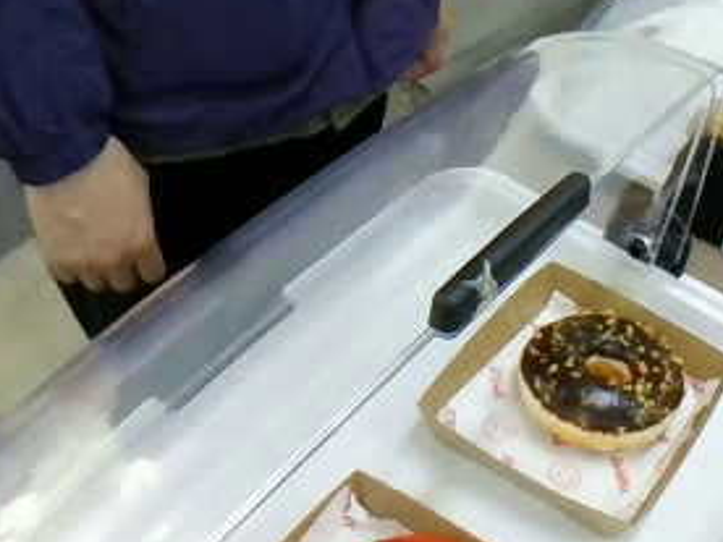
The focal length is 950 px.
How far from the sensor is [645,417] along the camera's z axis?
1.599 feet

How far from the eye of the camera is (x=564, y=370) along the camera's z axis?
0.511m

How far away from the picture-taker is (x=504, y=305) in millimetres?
540

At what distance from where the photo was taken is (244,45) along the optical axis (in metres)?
0.630

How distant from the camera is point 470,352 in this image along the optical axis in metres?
0.525

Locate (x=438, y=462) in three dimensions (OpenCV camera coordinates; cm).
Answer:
(4.0, 10.2, 49.9)

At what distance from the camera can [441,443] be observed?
507 mm

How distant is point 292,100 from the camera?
0.684 meters

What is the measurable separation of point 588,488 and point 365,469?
0.123m

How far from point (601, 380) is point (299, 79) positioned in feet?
1.023

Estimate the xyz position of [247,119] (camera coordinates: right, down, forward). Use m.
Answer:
(-0.083, -0.110, 0.678)

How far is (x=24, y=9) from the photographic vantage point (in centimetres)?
50.4

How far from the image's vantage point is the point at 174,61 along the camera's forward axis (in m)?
0.627

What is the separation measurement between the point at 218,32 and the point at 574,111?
26.3cm

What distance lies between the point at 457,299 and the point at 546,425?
0.212 m

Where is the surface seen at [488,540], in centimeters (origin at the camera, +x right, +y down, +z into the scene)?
(6.3, 13.6, 46.3)

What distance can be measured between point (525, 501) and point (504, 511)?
1.3 centimetres
